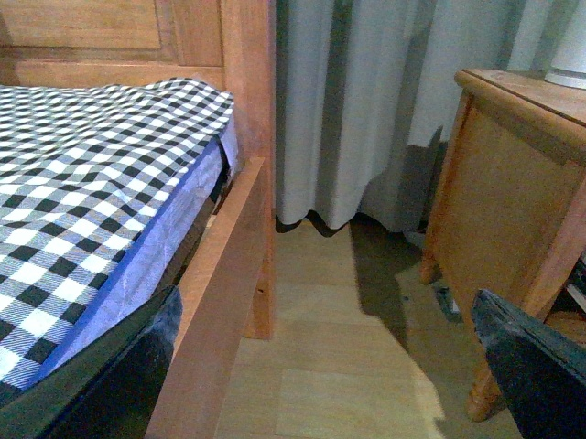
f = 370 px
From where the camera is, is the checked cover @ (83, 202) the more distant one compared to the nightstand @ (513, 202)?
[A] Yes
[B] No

B

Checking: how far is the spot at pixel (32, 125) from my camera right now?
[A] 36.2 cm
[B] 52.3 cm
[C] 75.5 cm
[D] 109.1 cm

A

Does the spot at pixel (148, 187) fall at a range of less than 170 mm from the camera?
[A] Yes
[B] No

B

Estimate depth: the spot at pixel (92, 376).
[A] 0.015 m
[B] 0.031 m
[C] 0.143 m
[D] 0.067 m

D

